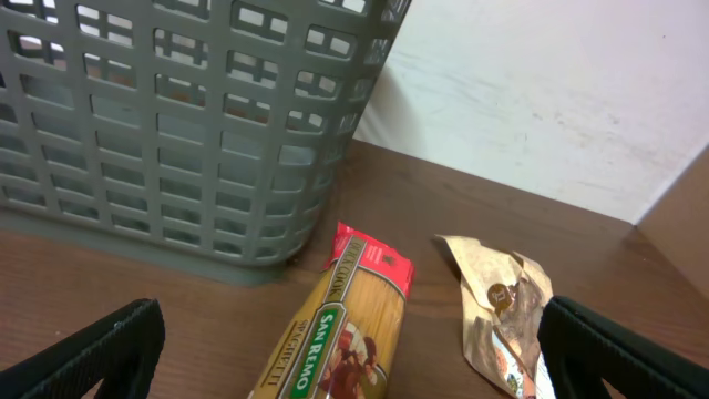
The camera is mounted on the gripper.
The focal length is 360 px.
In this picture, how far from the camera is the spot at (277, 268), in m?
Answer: 0.316
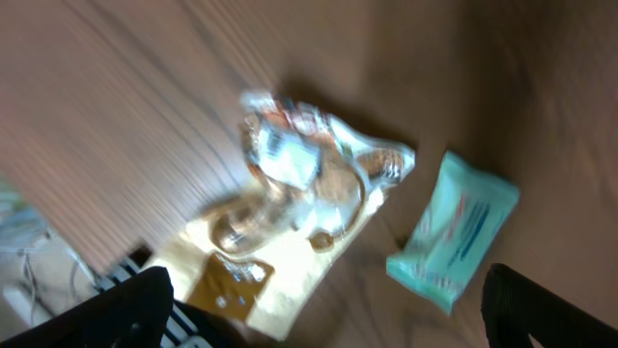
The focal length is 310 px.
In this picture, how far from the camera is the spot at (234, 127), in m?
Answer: 0.291
